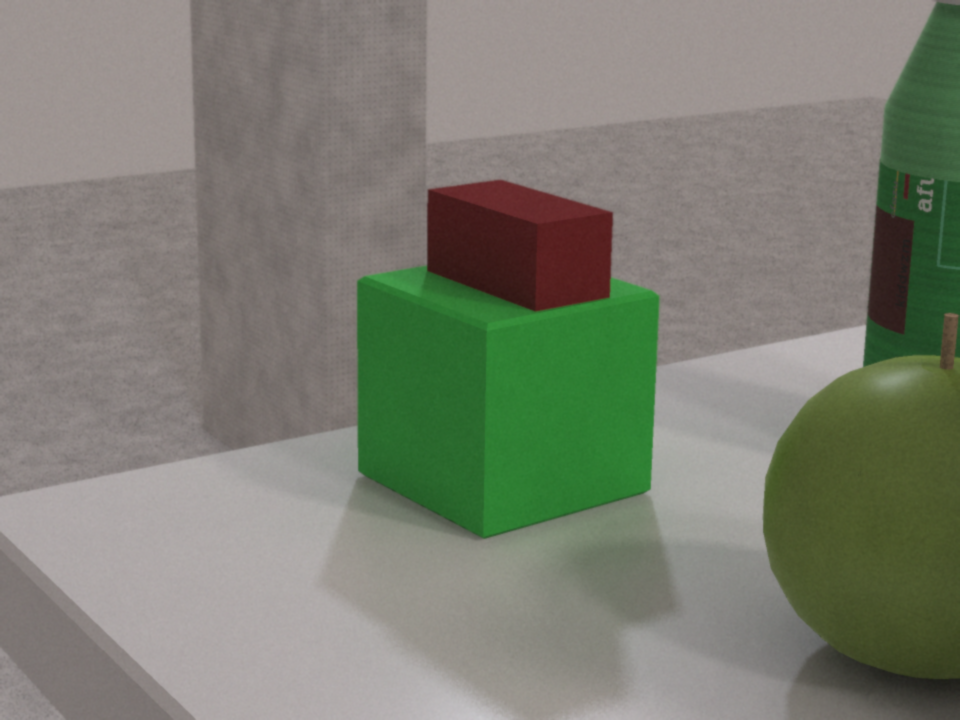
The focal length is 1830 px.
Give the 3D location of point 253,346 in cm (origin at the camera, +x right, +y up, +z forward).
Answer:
(-35.9, 2.1, 289.6)

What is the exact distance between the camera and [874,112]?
6.320 meters

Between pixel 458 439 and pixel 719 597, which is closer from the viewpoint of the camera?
pixel 719 597

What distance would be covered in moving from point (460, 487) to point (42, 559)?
0.093 m

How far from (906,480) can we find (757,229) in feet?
14.251

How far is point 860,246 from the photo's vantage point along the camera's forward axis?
4.450 metres

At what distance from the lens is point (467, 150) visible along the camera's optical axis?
218.39 inches

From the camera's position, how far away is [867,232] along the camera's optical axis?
15.067ft

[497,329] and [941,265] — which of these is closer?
[497,329]

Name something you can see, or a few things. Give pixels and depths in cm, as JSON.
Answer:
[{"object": "block", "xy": [504, 399], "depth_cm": 40.2}]

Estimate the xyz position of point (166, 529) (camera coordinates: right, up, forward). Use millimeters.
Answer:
(-71, -38, 413)

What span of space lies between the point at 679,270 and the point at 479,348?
12.586 ft

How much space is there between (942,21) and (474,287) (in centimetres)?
12.5

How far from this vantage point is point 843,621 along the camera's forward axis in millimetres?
332

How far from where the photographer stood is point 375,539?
40.9cm

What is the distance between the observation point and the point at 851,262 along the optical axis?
14.096 feet

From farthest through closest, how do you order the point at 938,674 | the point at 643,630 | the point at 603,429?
the point at 603,429 → the point at 643,630 → the point at 938,674

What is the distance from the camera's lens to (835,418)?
336 mm
